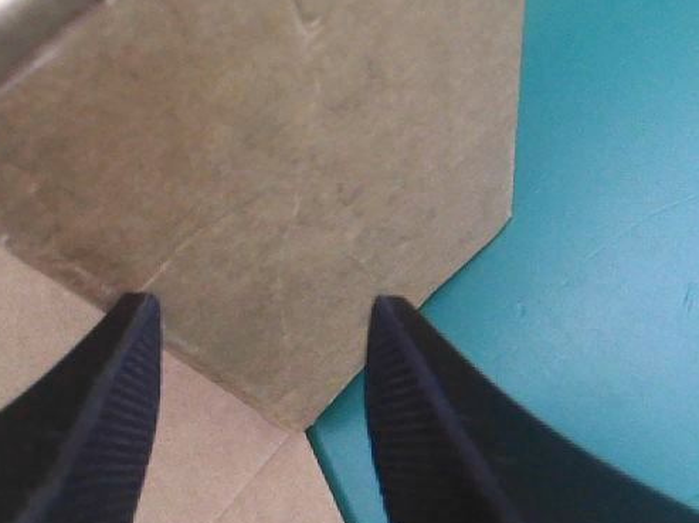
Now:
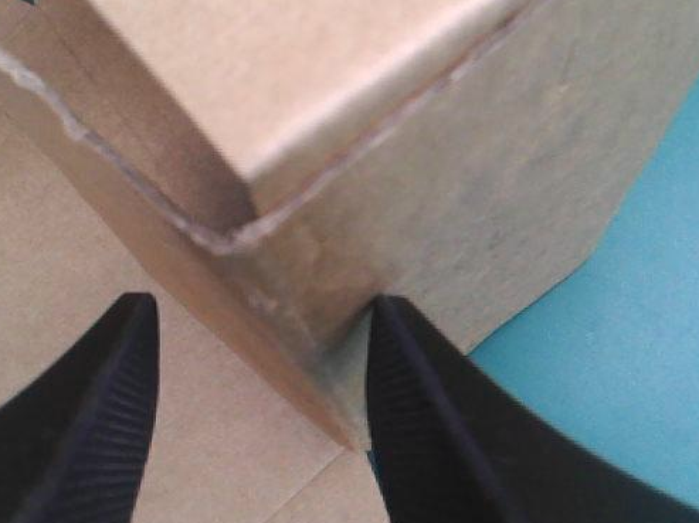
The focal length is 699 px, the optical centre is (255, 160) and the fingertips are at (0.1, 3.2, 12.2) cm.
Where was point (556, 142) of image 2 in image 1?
[351, 85]
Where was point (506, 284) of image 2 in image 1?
[402, 248]
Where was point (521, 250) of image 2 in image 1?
[395, 208]
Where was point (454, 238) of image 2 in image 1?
[269, 187]
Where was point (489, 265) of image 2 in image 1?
[358, 224]
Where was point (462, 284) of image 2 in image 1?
[327, 243]
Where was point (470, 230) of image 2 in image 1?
[289, 179]
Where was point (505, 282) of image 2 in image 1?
[399, 246]
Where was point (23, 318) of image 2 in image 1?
out of view
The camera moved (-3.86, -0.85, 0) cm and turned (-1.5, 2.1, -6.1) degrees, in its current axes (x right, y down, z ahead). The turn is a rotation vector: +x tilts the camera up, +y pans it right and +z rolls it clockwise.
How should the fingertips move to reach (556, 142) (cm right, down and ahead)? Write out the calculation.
Match in image 1: (351, 85)
Lens distortion: small
Corrected for the turn = (351, 85) rotated by (1.5, -2.1, 6.1) degrees = (334, 76)
Parallax in x = 334 − 556 = -222 px
Pixels from centre = 334 − 255 = 79 px
Depth = (focal length × move right − pixels from centre × move ahead) / parallax = (699 × (-3.86) − 79 × 0) / (-222) = (-2698.14 − 0) / (-222) = -2698.14 / (-222) = 12.2 cm
Right of the camera = (x − centre x) × depth / focal length = (556 − 255) × 12.2 / 699 = 5.3 cm
Down from the camera = (y − centre y) × depth / focal length = (142 − 160) × 12.2 / 699 = -0.3 cm
From the fingertips = (right, down, depth) − fingertips = (5.3, -0.3, 12.2) − (0.1, 3.2, 12.2) = (5.2, -3.5, 0.0) cm
Between the fingers? no
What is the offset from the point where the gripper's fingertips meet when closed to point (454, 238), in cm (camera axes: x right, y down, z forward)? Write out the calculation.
Match in image 1: (269, 187)
Lens distortion: small
Corrected for the turn = (269, 187) rotated by (1.5, -2.1, 6.1) degrees = (241, 169)
Parallax in x = 241 − 454 = -213 px
Pixels from centre = 241 − 255 = -14 px
Depth = (focal length × move right − pixels from centre × move ahead) / parallax = (699 × (-3.86) − (-14) × 0) / (-213) = (-2698.14 − 0) / (-213) = -2698.14 / (-213) = 12.7 cm
Right of the camera = (x − centre x) × depth / focal length = (454 − 255) × 12.7 / 699 = 3.6 cm
Down from the camera = (y − centre y) × depth / focal length = (238 − 160) × 12.7 / 699 = 1.4 cm
From the fingertips = (right, down, depth) − fingertips = (3.6, 1.4, 12.7) − (0.1, 3.2, 12.2) = (3.5, -1.8, 0.5) cm
Between the fingers? maybe
